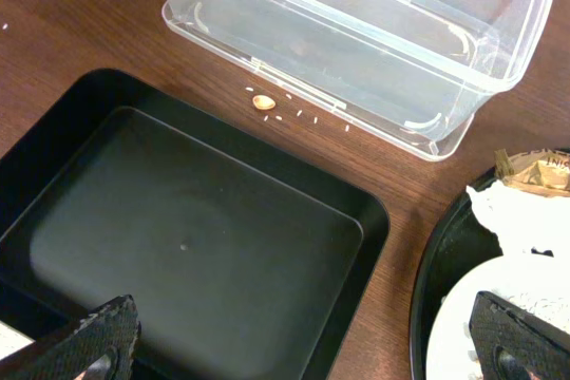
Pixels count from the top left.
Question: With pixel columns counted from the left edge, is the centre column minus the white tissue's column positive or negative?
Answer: negative

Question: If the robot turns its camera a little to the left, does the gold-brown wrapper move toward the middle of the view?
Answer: no

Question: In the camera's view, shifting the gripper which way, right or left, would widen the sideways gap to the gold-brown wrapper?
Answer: left

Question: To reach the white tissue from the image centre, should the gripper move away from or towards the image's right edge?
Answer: towards

